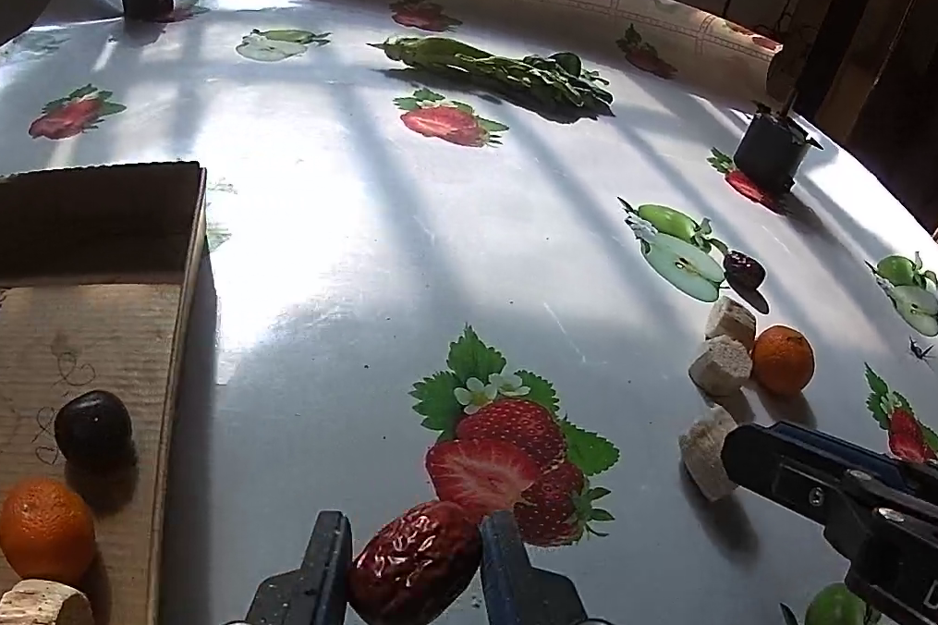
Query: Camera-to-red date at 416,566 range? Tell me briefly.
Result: Approximately 10.6 centimeters.
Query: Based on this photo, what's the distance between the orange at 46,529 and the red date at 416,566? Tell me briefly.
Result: That's roughly 10.3 centimeters.
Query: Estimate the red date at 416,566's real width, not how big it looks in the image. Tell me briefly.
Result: It's about 2.0 centimeters across.
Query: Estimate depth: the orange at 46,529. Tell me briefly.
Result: 12.7 centimeters.
